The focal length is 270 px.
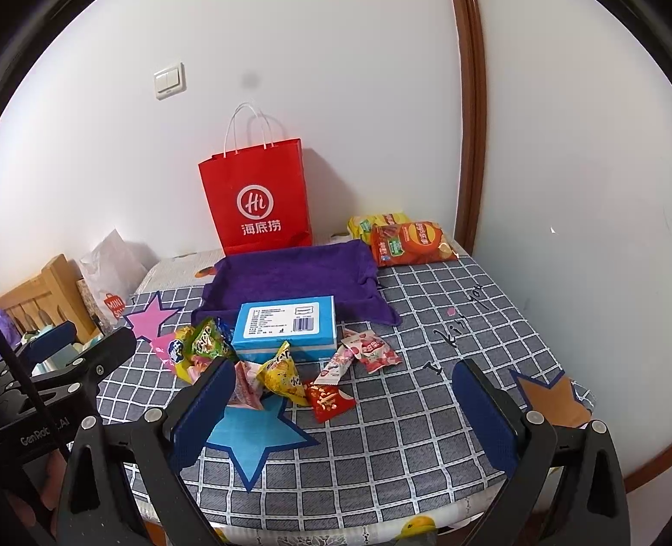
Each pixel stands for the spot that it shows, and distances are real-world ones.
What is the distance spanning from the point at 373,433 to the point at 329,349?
137mm

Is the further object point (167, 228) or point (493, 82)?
point (167, 228)

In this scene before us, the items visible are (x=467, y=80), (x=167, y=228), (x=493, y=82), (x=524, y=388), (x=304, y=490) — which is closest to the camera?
(x=304, y=490)

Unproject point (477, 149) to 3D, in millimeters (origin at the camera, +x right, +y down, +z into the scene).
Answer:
(396, -355, 617)

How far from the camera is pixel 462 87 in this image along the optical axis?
54.9 cm

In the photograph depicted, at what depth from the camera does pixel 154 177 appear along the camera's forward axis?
585 millimetres

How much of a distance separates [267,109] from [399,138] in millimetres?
351

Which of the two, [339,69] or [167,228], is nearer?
[339,69]

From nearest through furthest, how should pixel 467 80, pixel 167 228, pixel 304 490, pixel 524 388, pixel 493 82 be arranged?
1. pixel 304 490
2. pixel 524 388
3. pixel 493 82
4. pixel 467 80
5. pixel 167 228

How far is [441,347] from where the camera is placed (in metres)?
0.385

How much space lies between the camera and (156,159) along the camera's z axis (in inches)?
22.02

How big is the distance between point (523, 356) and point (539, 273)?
26.6cm

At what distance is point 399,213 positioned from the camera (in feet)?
2.297

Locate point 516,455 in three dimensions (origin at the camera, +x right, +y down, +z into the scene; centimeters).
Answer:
(5.3, 5.3, 5.0)

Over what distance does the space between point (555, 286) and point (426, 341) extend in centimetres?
35.2

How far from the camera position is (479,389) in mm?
81

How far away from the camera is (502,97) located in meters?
0.460

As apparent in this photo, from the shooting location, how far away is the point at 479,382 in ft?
0.272

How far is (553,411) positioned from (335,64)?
0.822 meters

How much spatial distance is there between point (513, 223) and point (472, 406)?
2.143 ft

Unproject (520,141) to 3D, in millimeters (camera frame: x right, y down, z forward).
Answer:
(434, -321, 460)

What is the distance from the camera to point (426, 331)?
414 millimetres

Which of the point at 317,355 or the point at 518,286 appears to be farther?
the point at 518,286
